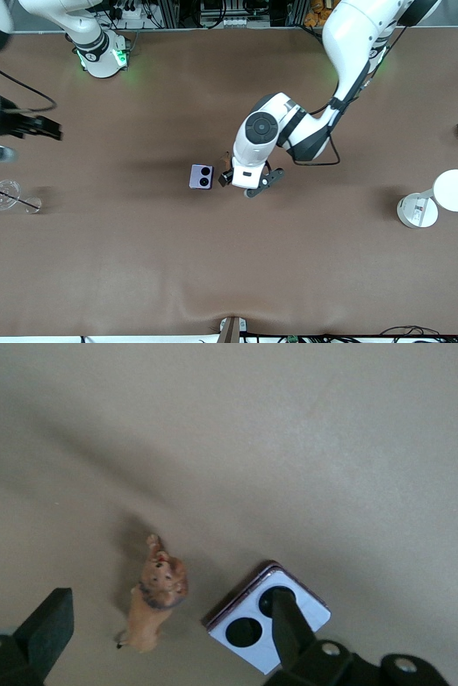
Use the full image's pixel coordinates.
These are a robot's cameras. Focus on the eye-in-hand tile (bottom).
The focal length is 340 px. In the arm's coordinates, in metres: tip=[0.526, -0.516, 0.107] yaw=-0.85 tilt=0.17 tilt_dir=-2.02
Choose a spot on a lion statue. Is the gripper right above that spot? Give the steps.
Lion statue: at (155, 599)
Where the gripper would land: (172, 561)
Offset right in the picture ≈ -0.012 m
Offset up in the picture ≈ -0.023 m
Picture right, in the arm's axes = (cos(yaw), sin(yaw)) = (cos(-0.85), sin(-0.85)) = (0.660, -0.751)
Picture up, in the arm's axes = (-sin(yaw), cos(yaw)) = (0.751, 0.660)
Move = offset right · picture right + offset up · picture up = -0.012 · (0.660, -0.751) + (-0.023) · (0.751, 0.660) = (-0.025, -0.006) m
New position = tip + move = (0.526, -0.516) + (-0.025, -0.006) = (0.501, -0.522) m
Distance to move = √((-0.025)² + (-0.006)²) = 0.026 m
Lined up (within 0.02 m)? 0.026 ≥ 0.02, so no
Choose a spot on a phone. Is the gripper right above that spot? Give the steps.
Phone: at (249, 628)
Where the gripper would land: (172, 561)
Offset right in the picture ≈ 0.060 m
Offset up in the picture ≈ -0.083 m
Picture right, in the arm's axes = (cos(yaw), sin(yaw)) = (cos(-0.85), sin(-0.85)) = (0.660, -0.751)
Picture up, in the arm's axes = (-sin(yaw), cos(yaw)) = (0.751, 0.660)
Move = offset right · picture right + offset up · picture up = 0.060 · (0.660, -0.751) + (-0.083) · (0.751, 0.660) = (-0.023, -0.100) m
New position = tip + move = (0.526, -0.516) + (-0.023, -0.100) = (0.503, -0.616) m
Distance to move = √((-0.023)² + (-0.100)²) = 0.103 m
Lined up (within 0.02 m)? 0.103 ≥ 0.02, so no
